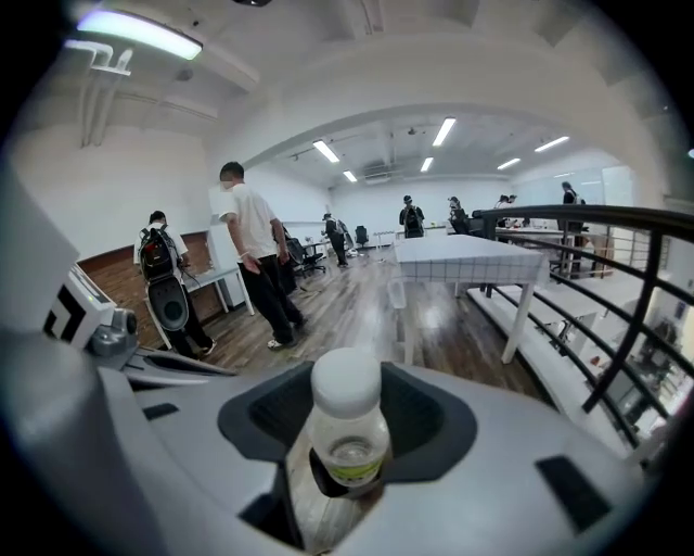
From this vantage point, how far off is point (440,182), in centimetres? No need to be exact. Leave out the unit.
504
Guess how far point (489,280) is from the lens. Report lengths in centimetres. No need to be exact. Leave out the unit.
65
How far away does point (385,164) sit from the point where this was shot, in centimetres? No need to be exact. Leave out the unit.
507
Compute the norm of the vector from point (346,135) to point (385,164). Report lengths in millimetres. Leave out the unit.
2439
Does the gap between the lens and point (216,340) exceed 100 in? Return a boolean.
False
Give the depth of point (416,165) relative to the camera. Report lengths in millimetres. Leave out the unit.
5040
